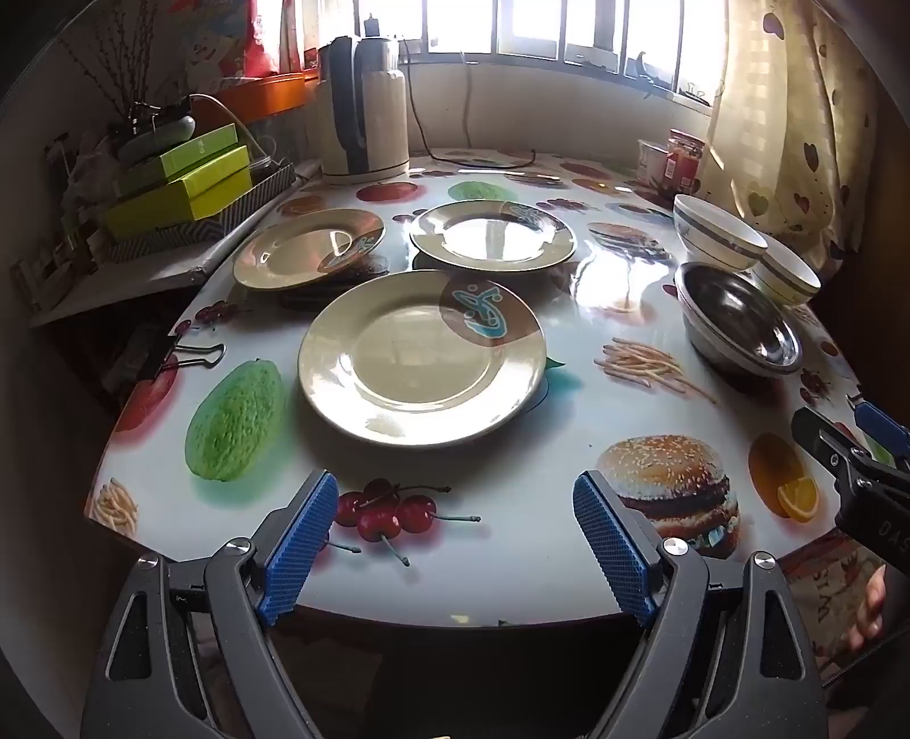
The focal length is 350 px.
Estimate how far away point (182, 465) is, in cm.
15.9
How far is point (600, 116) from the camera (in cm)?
54.0
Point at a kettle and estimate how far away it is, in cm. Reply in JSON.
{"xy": [374, 93], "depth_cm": 35.1}
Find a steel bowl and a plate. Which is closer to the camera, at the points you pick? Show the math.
Steel bowl: at (734, 327), depth: about 23.2 cm
Plate: at (425, 357), depth: about 20.8 cm
Compare the depths: 20.8 < 23.2
Answer: plate
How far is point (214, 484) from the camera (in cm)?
15.4
